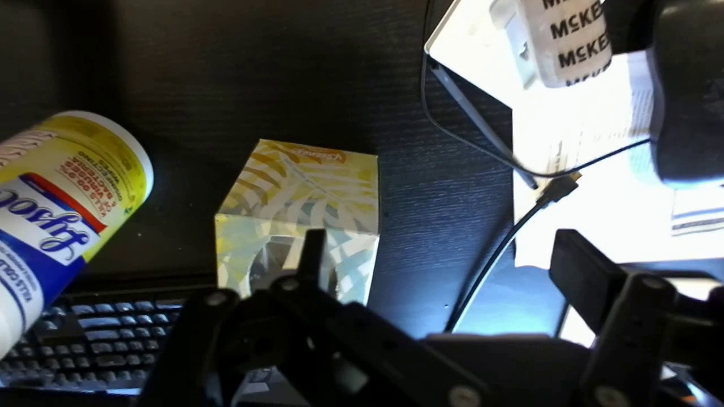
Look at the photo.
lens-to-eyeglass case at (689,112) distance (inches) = 12.9
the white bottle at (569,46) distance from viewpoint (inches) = 11.0
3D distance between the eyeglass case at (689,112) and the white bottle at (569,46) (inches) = 5.3
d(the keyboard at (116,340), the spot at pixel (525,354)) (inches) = 21.0
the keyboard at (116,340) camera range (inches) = 19.4
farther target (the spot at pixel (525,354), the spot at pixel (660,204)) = spot at pixel (660,204)
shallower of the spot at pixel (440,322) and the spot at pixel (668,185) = spot at pixel (668,185)
